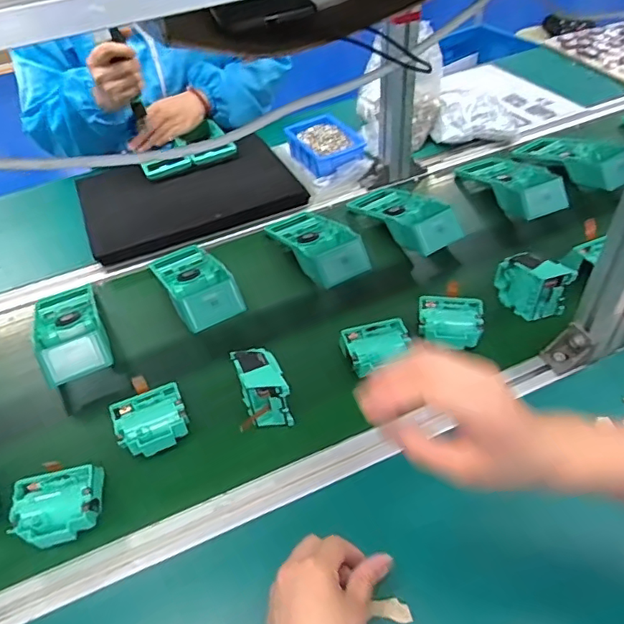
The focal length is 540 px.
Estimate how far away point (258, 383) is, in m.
0.578
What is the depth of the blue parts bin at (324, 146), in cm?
94.8
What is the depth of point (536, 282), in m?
0.664
